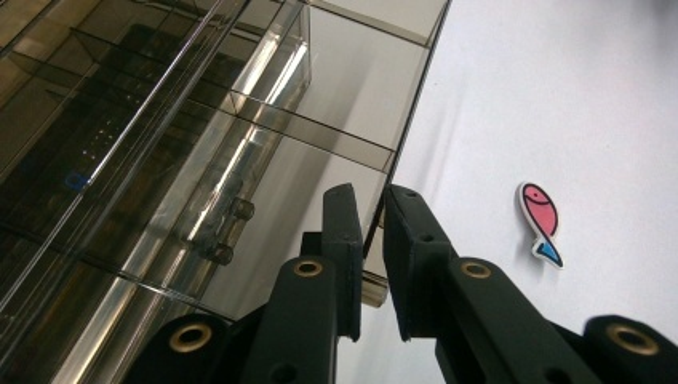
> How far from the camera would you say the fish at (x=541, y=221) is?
8.2in
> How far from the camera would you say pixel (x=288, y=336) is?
2.1in
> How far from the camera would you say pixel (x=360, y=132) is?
9.1in
